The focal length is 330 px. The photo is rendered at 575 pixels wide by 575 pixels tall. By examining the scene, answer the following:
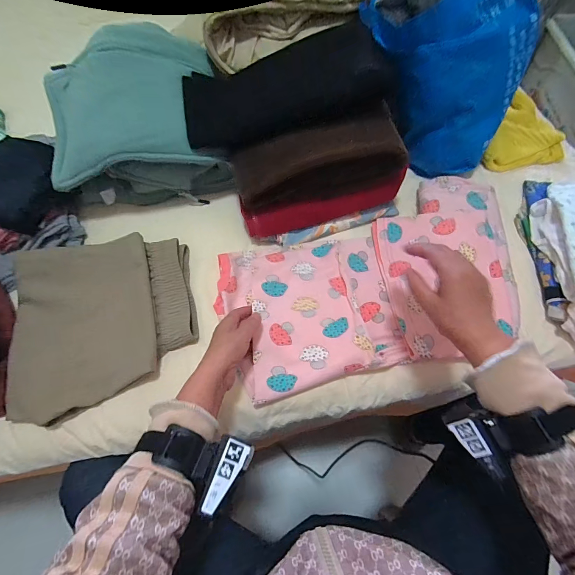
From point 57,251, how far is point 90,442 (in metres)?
0.285

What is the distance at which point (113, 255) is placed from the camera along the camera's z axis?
1.655ft

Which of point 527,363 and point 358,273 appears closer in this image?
point 527,363

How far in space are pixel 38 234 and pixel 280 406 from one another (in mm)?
464

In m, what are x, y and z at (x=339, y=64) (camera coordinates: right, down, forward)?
(0.076, -0.324, 0.474)

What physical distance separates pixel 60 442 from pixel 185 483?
26.2cm

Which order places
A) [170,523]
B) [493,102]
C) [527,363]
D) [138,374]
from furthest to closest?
[493,102] → [138,374] → [527,363] → [170,523]

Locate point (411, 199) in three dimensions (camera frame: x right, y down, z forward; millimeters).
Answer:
(218, -155, 573)

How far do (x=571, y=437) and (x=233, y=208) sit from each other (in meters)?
0.522

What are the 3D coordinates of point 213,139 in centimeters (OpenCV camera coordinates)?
(-11.5, -23.2, 51.1)

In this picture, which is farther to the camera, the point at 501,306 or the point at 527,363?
the point at 501,306

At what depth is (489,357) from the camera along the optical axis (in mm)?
306

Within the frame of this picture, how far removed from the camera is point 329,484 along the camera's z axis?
773 mm

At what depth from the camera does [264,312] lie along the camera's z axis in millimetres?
474

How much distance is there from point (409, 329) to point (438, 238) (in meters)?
0.151

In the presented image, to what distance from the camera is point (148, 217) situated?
582 mm

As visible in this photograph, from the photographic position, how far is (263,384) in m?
0.440

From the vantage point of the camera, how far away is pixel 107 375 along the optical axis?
0.444 m

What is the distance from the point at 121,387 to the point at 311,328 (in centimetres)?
27.2

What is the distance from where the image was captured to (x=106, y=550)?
23.6 centimetres

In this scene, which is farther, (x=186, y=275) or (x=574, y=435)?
(x=186, y=275)

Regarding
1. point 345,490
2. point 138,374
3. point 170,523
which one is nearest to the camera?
point 170,523

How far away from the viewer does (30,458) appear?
44.0cm
